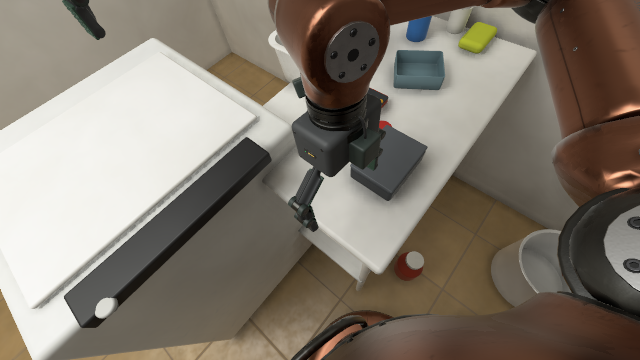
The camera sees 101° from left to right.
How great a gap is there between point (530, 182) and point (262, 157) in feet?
4.38

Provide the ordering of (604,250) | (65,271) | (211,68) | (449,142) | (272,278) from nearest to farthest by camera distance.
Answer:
(604,250) → (65,271) → (449,142) → (272,278) → (211,68)

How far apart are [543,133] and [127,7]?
92.92 inches

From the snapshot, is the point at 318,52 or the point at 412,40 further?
the point at 412,40

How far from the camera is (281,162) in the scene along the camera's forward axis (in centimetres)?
72.5

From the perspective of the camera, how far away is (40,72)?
4.940ft

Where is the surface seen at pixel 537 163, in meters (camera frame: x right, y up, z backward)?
(0.970, 0.074, -1.174)

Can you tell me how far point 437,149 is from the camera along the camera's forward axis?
2.307ft

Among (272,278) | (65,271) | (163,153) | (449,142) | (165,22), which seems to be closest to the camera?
(65,271)

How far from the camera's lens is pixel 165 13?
1.82 m

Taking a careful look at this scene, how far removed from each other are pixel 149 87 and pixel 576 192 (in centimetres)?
95.3

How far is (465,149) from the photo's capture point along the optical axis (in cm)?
69.7

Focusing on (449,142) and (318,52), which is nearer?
(318,52)

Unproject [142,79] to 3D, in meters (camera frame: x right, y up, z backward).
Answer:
(-0.539, 0.305, -0.800)

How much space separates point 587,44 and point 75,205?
891mm

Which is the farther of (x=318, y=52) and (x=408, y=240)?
(x=408, y=240)

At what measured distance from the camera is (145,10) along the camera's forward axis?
1725 millimetres

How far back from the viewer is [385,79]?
0.85 metres

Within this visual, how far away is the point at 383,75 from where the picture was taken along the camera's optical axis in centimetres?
85.6

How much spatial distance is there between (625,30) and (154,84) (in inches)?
37.36

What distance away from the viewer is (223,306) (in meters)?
0.97

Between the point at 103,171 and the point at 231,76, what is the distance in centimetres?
180.1

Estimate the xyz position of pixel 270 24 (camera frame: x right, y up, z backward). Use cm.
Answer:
(-32.5, 102.1, -172.8)
